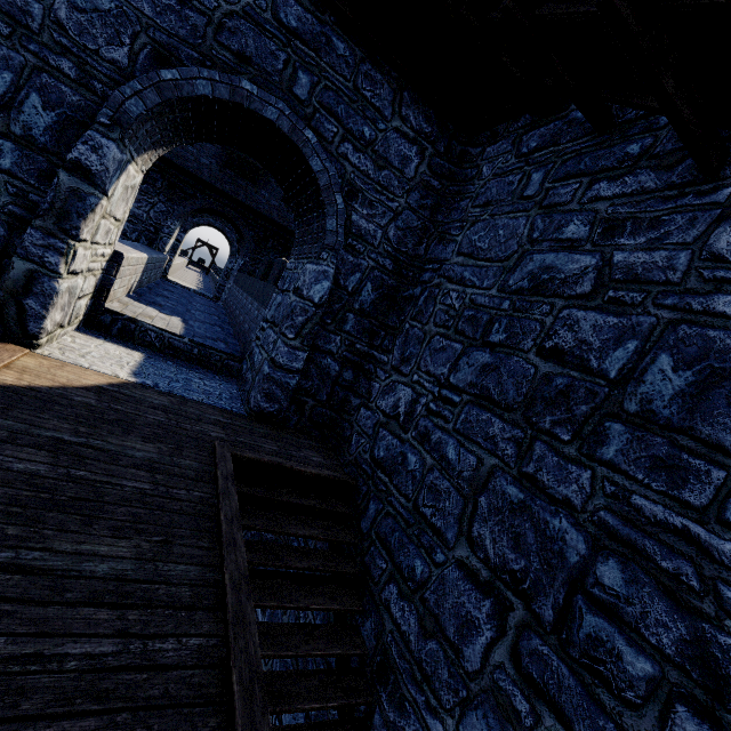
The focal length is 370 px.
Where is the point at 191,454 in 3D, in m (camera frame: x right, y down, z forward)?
(-1.94, 0.98, 4.06)

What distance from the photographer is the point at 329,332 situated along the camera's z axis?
6.26 m

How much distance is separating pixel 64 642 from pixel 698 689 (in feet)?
11.1

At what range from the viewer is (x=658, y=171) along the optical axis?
3336 millimetres

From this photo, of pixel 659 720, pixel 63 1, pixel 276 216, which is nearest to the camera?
pixel 659 720

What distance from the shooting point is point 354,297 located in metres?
6.27

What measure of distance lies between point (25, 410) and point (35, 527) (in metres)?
1.65

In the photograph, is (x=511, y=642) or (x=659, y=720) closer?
(x=659, y=720)

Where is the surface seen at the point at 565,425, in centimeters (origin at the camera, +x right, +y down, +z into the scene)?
(176, 53, 320)

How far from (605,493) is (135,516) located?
359 centimetres

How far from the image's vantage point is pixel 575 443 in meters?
3.08

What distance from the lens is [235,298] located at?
13.2 metres

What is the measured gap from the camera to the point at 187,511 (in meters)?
3.15

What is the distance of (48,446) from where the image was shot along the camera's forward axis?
313cm

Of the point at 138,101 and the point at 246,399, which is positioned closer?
the point at 138,101

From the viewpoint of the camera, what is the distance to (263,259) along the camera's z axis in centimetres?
1669

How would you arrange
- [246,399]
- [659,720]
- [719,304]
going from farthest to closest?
[246,399] → [719,304] → [659,720]

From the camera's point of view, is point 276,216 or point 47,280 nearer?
point 47,280

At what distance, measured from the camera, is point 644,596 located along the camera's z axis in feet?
7.79

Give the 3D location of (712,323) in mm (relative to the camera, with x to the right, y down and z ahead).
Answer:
(2462, -296, 2596)

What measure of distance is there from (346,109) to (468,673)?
695 centimetres

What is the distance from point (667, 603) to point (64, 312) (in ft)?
23.3

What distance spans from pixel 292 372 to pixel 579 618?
459 cm
